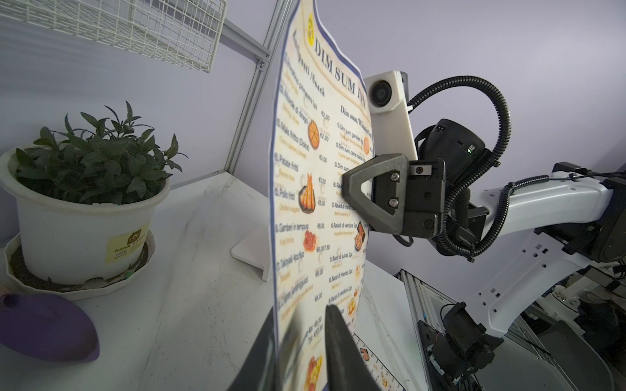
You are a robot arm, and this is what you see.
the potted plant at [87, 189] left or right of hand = Left.
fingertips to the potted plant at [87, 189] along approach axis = 172 mm.
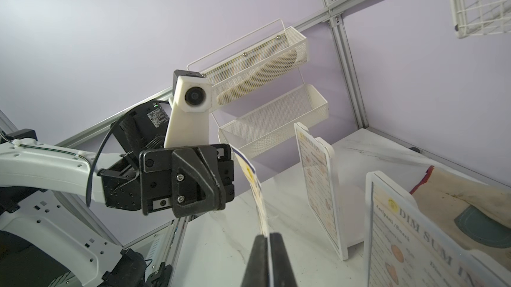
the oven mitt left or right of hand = Right.
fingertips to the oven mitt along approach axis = 186 mm.
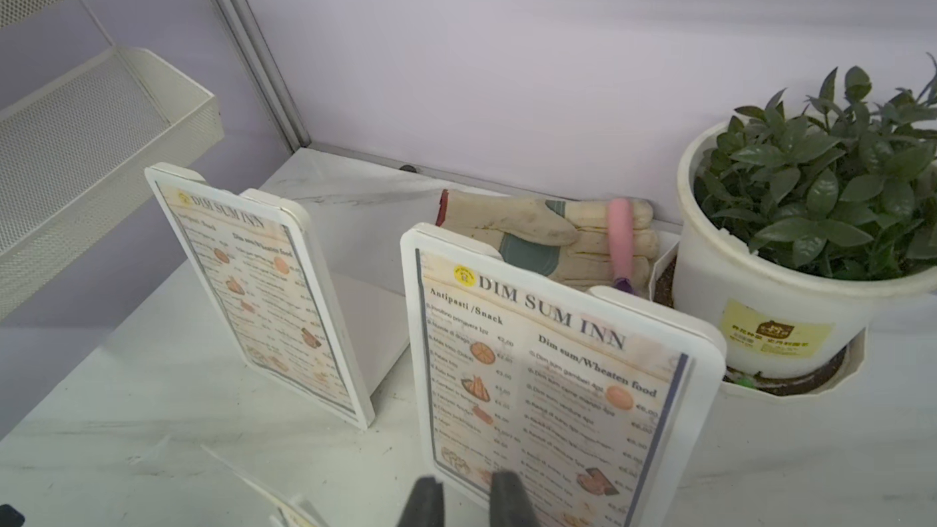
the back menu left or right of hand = Right.
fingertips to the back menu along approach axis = 127 mm.
